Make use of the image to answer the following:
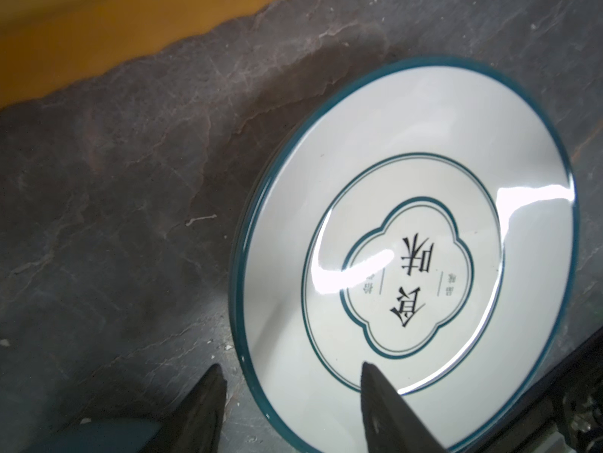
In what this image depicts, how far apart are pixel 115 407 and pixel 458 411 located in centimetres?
20.1

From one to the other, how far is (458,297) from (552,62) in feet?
0.540

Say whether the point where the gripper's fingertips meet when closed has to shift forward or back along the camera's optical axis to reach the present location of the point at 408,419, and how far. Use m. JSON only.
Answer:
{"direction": "back", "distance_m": 0.026}

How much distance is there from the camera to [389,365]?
153 millimetres

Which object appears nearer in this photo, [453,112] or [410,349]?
[453,112]

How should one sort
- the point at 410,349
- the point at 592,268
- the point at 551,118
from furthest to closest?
1. the point at 592,268
2. the point at 551,118
3. the point at 410,349

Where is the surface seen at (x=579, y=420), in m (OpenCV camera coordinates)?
(0.238, 0.155, 0.222)

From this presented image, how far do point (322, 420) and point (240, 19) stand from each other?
0.193 meters

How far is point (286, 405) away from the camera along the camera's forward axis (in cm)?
12.0

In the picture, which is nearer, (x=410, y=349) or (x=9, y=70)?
(x=9, y=70)

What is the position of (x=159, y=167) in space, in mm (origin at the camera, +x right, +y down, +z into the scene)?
(-68, -26, 119)

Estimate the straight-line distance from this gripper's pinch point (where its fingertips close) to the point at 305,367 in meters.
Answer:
0.043

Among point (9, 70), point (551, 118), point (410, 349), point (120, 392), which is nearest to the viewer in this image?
point (9, 70)

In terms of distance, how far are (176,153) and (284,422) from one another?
13.0 cm

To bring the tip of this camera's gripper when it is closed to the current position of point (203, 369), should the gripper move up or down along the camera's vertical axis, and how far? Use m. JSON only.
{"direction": "down", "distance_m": 0.022}

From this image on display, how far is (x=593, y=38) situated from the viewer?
188mm

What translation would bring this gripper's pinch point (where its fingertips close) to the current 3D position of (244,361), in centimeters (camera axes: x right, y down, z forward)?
(-2.1, 0.2, 1.5)

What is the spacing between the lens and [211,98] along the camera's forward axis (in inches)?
4.80

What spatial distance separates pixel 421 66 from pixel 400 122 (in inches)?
0.89

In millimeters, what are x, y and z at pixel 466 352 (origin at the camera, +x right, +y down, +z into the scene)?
(108, 77, 168)

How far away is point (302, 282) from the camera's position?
130mm

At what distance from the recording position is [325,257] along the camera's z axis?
0.436 feet

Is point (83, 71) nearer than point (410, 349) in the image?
Yes

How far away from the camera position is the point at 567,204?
15.3 cm

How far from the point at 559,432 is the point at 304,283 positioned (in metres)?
0.291

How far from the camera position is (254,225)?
0.343 ft

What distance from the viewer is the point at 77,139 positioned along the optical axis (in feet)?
0.356
